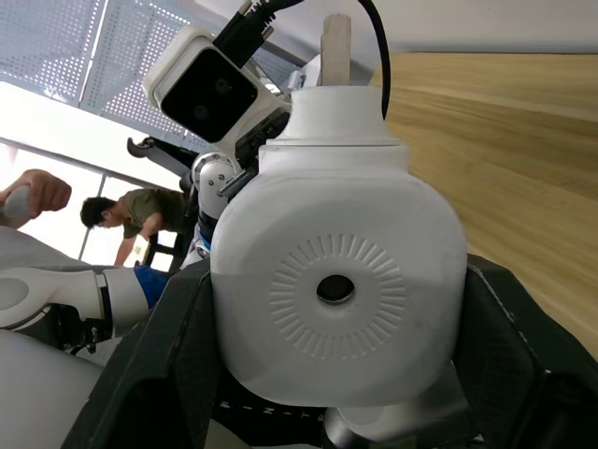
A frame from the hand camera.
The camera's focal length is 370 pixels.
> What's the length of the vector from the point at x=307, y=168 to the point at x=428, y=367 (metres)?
I'd say 0.052 m.
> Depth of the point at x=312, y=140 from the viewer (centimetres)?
I'd say 7.8 cm.
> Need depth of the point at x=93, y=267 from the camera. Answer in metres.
Roughly 0.355 m.
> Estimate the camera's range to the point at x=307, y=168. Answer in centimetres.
That's 7.7 cm.
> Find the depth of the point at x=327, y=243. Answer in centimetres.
Depth: 7.6 cm.
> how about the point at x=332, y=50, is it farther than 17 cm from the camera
Nope
